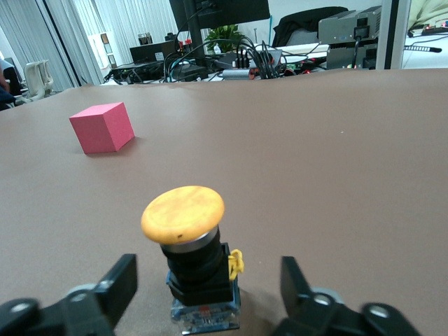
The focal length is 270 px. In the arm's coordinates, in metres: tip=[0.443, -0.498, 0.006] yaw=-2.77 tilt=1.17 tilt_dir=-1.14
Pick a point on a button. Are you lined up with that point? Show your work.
Button: pixel (189, 245)
Spot straight below the gripper: (209, 273)
Gap right in the image: about 0.003 m
Gap up in the image: about -0.032 m (as if seen from straight overhead; perspective puts the point's pixel above the landing spot)
Image right, in the arm's axes = (cos(yaw), sin(yaw)) = (cos(-2.77), sin(-2.77)) = (-0.932, -0.363)
Image up, in the arm's axes = (-sin(yaw), cos(yaw)) = (0.363, -0.932)
Move = gap right * image right + gap up * image up = 0.003 * (-0.932, -0.363) + (-0.032) * (0.363, -0.932) = (-0.014, 0.029) m
Target = tip + move = (0.443, -0.498) + (-0.014, 0.029) = (0.429, -0.469) m
Distance to move = sqrt((-0.014)^2 + 0.029^2) = 0.032 m
Lined up (within 0.02 m)? 0.032 >= 0.02, so no
